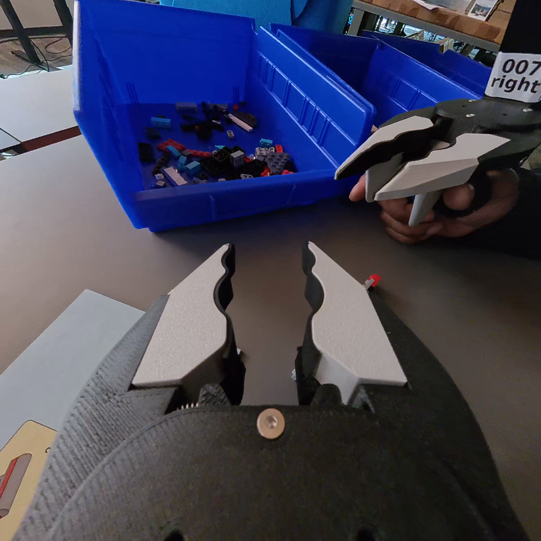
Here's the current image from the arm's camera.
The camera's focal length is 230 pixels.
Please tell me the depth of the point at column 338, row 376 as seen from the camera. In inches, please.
2.6 in
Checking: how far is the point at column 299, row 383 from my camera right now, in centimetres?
15.9 cm
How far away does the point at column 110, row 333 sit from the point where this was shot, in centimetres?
15.7 cm
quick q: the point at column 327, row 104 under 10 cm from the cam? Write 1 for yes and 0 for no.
0
